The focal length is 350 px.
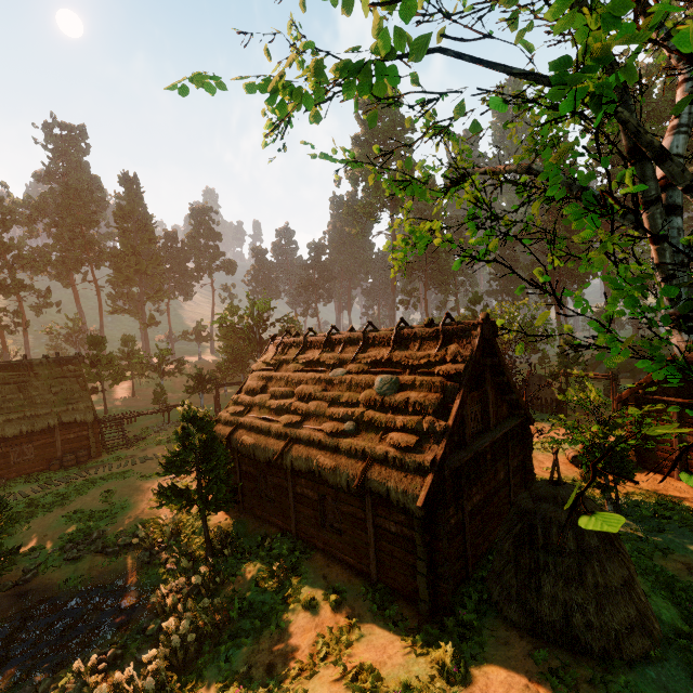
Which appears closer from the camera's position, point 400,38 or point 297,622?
point 400,38

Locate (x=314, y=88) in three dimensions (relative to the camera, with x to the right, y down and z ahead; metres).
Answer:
(-0.36, -2.93, 3.93)

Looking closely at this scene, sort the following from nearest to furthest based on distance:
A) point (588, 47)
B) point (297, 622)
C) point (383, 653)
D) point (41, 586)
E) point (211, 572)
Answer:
point (588, 47), point (383, 653), point (297, 622), point (211, 572), point (41, 586)

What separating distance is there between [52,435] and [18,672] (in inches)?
722

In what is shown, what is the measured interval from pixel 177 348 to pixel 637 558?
78.4 m

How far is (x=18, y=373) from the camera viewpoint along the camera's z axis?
84.3 feet

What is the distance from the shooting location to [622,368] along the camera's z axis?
40.8m

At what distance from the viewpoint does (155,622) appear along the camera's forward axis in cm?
1103

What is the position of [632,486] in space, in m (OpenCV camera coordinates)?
(12.79, 6.26, 15.47)

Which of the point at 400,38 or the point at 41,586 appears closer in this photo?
the point at 400,38

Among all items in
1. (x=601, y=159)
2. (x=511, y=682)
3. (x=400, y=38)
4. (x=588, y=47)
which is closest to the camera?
(x=588, y=47)

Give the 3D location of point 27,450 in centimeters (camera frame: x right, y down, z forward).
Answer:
(-2190, 718, 2380)

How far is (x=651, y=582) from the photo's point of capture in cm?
984

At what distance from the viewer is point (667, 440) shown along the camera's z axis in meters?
16.0

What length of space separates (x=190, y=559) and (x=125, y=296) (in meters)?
57.8

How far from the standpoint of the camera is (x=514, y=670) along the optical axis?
6938 mm

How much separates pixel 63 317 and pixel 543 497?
97.1 metres

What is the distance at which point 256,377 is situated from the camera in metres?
18.1

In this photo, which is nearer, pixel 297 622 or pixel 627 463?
pixel 297 622

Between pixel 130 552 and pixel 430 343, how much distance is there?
1574 cm

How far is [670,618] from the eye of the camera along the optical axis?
827 centimetres

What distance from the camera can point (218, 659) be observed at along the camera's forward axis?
30.6 ft

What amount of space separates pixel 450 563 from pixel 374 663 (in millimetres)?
3362
